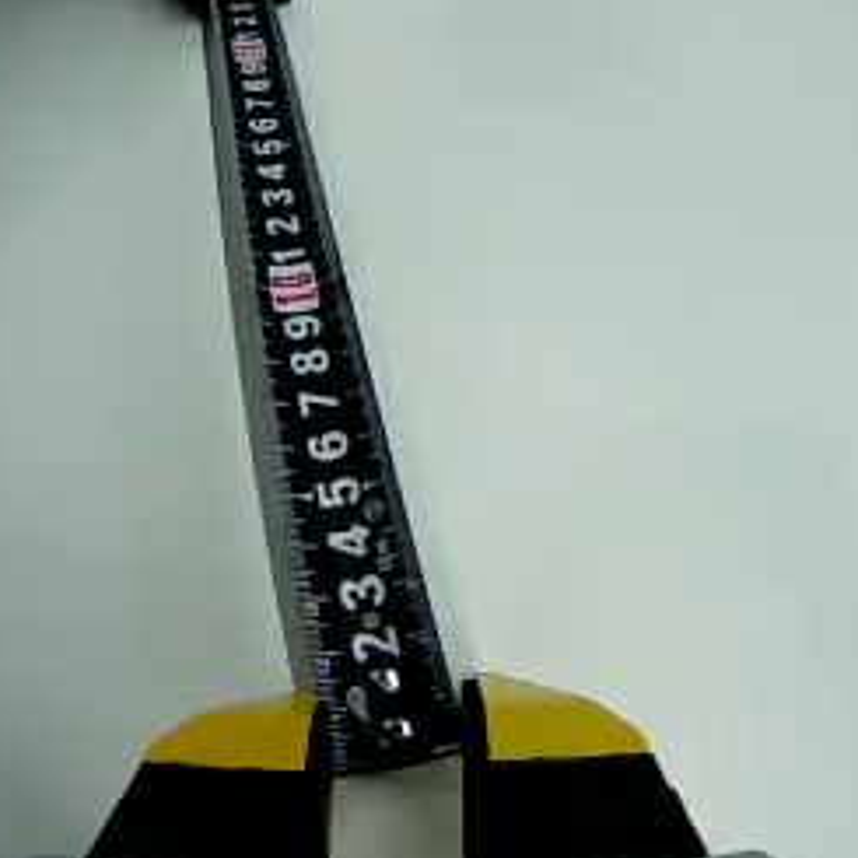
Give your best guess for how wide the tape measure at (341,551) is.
approximately 27 mm
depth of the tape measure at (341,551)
approximately 135 mm
